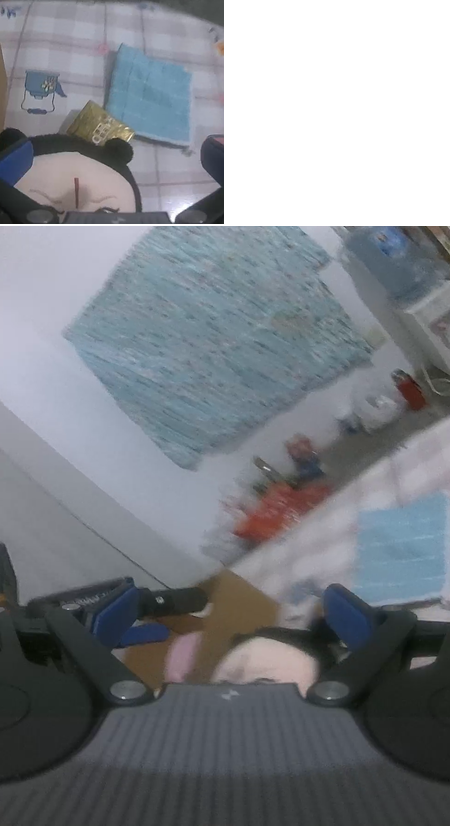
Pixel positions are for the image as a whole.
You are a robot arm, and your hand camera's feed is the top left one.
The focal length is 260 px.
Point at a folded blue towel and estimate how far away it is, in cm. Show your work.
Location: (151, 95)
Edges: (109, 83), (190, 109)
Apparent span = √((190 - 109)² + (109 - 83)²) = 85 px
Physical span ≈ 14.0 cm
Depth = focal length · physical span / apparent span = 260 · 14.0 / 85 = 42.8 cm
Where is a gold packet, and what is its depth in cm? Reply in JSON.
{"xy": [100, 126], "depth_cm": 33.6}
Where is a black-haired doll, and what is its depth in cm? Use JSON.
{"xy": [80, 177], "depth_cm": 22.2}
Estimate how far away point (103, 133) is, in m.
0.332
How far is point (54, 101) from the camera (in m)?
0.375
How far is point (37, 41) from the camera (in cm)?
42.9
